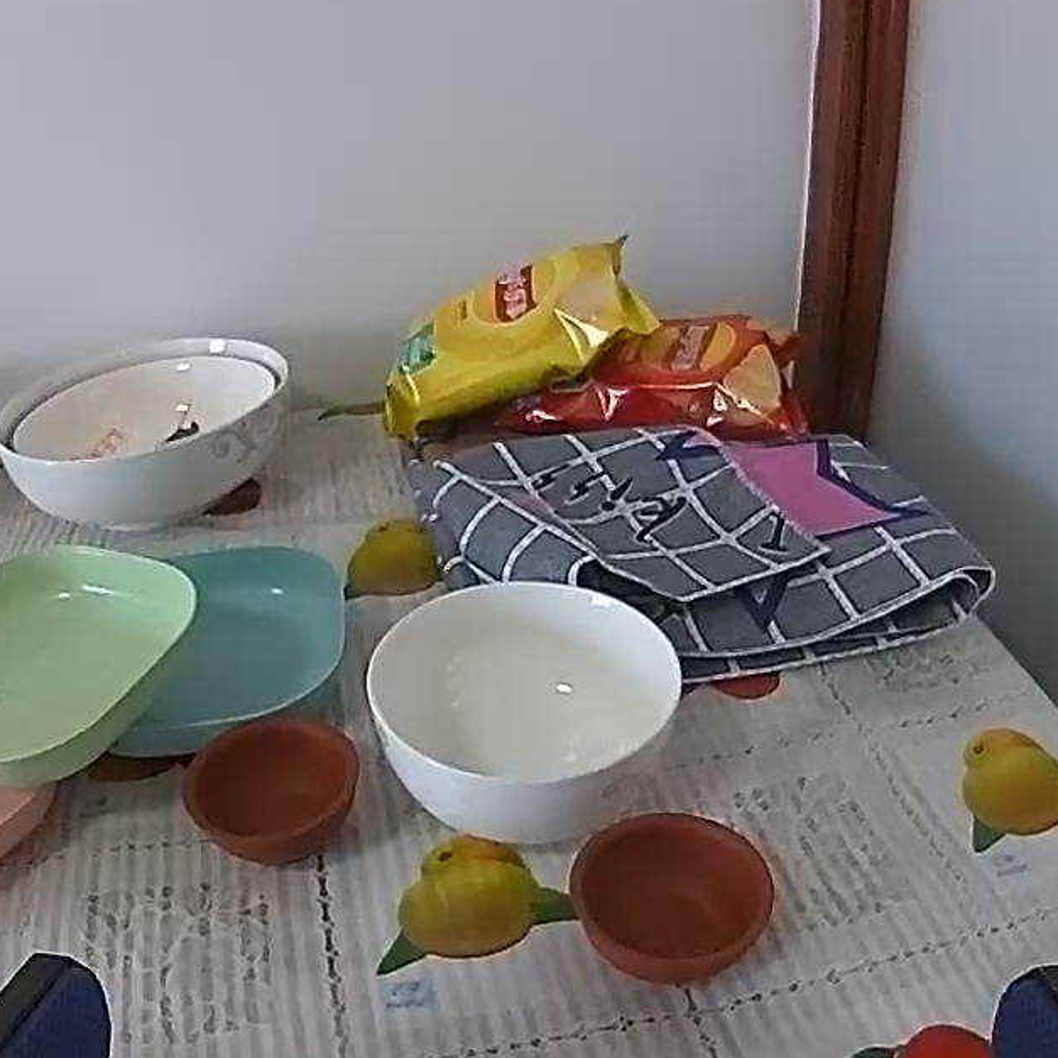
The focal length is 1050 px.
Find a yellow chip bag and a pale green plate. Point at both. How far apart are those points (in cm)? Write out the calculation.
Yellow chip bag: at (536, 323), depth ≈ 62.6 cm
Pale green plate: at (21, 681), depth ≈ 43.7 cm
Offset in the image plane ≈ 32.3 cm
Depth offset = 62.6 - 43.7 = 18.9 cm
Total distance = √(offset in the image plane² + depth offset²) = √(32.3² + 18.9²) = 37.4 cm
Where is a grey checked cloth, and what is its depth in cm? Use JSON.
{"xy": [763, 551], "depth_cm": 52.7}
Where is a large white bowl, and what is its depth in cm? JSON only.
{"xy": [518, 703], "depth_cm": 44.3}
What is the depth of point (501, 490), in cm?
53.5
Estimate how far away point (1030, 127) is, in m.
0.555
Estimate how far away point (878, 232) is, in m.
0.739
